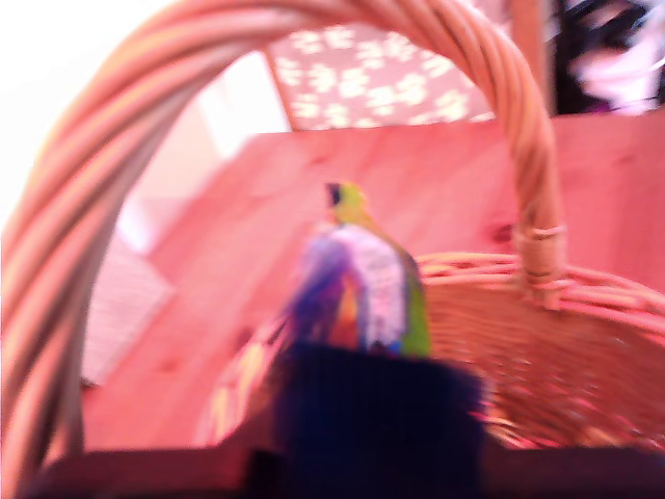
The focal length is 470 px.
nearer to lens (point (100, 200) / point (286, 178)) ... point (100, 200)
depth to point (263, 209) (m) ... 0.537
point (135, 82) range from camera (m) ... 0.113
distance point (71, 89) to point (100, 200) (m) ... 0.463
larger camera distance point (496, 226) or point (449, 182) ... point (449, 182)
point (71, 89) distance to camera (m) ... 0.480
